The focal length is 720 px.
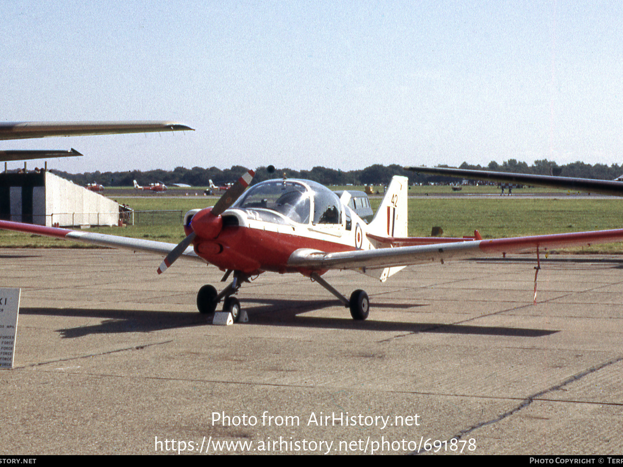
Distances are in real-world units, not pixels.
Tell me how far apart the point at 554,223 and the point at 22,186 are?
33.1m

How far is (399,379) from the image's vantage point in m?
7.39

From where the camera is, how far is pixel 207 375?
762cm

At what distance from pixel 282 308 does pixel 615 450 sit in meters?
8.71

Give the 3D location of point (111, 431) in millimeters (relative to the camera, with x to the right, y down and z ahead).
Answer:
(-1539, 1525, 5520)

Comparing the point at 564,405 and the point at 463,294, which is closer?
the point at 564,405

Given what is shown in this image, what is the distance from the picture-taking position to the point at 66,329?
1072cm

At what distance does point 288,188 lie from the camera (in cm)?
1210

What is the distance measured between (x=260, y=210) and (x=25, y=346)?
4038 mm

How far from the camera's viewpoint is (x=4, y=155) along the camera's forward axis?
26.9 metres

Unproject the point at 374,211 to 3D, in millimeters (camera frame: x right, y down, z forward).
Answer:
(4545, -1592, 51634)

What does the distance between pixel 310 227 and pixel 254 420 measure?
21.1 ft

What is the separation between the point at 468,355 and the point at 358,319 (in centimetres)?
332

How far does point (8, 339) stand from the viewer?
25.4 ft

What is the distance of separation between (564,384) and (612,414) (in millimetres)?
1145

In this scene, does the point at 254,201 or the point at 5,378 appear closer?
the point at 5,378

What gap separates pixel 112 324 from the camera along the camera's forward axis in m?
11.2

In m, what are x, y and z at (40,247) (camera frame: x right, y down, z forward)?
(-11.27, 0.60, 29.84)

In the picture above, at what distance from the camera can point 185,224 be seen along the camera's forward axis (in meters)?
11.1

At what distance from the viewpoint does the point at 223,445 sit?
17.1ft

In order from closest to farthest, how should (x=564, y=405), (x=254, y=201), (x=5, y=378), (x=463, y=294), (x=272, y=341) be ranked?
(x=564, y=405) < (x=5, y=378) < (x=272, y=341) < (x=254, y=201) < (x=463, y=294)

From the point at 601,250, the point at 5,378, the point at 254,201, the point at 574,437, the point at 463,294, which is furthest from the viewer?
the point at 601,250

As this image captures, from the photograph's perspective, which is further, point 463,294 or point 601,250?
point 601,250
